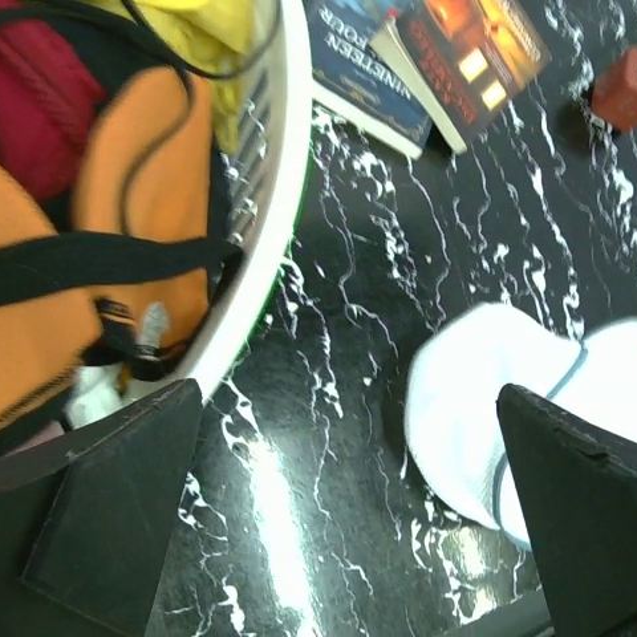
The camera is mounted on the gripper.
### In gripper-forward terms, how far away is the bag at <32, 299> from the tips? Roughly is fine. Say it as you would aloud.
thirty millimetres

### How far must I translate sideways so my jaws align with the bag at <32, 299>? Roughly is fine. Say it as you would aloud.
one hundred three millimetres to the left

